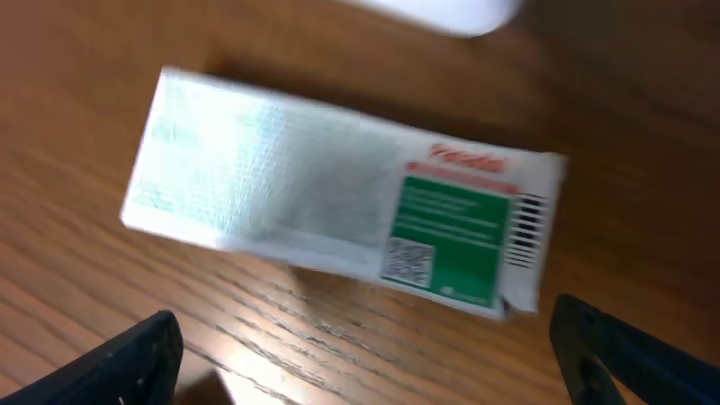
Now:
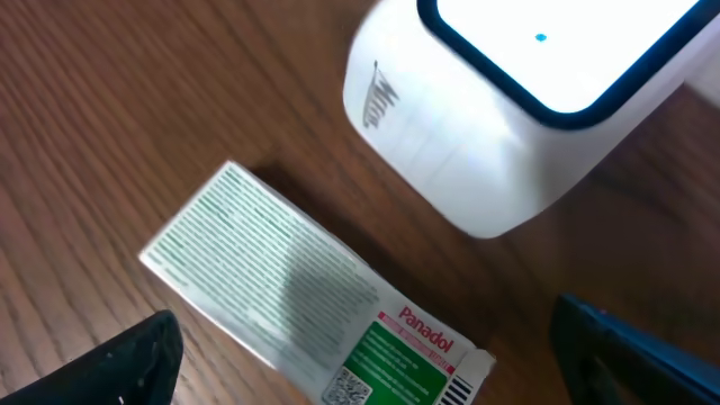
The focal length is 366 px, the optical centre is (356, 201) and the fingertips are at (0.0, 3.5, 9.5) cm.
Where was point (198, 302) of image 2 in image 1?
[207, 236]
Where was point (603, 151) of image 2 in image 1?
out of view
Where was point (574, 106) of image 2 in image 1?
out of view
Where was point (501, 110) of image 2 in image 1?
out of view
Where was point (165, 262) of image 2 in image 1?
[153, 212]
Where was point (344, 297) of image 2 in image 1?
[362, 164]
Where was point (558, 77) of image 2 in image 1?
out of view
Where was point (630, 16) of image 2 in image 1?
out of view
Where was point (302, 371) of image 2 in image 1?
[351, 260]
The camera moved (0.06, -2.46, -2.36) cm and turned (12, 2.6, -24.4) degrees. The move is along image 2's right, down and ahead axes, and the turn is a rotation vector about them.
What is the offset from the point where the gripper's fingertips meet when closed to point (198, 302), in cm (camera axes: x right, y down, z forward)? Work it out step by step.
Match in image 1: (207, 236)
Lens distortion: small
Corrected for the turn = (207, 236) rotated by (-12, -2.6, 24.4) degrees = (166, 242)
Disparity in y = 242 − 302 = -60 px
Pixels from centre = 242 − 201 = 41 px
Depth = (focal length × move down − pixels from centre × move ahead) ÷ disparity = (366 × (-2.46) − 41 × (-2.36)) ÷ (-60) = (-900.36 − (-96.76)) ÷ (-60) = -803.6 ÷ (-60) = 13.4 cm
Right of the camera = (x − centre x) × depth ÷ focal length = (198 − 356) × 13.4 ÷ 366 = -5.8 cm
Down from the camera = (y − centre y) × depth ÷ focal length = (302 − 201) × 13.4 ÷ 366 = 3.7 cm
Offset = (right, down, depth) − fingertips = (-5.8, 3.7, 13.4) − (0.0, 3.5, 9.5) = (-5.8, 0.2, 3.9) cm
Between the fingers? no
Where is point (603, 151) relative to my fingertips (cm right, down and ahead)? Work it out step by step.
Match in image 1: out of view, so can't triangulate
Depth by eye ≈ 10.3 cm
Right of the camera = (x − centre x) × depth ÷ focal length = (603 − 356) × 10.3 ÷ 366 = 7.0 cm
Down from the camera = (y − centre y) × depth ÷ focal length = (151 − 201) × 10.3 ÷ 366 = -1.4 cm
Offset = (right, down, depth) − fingertips = (7.0, -1.4, 10.3) − (0.0, 3.5, 9.5) = (7.0, -4.9, 0.8) cm
Between the fingers? no
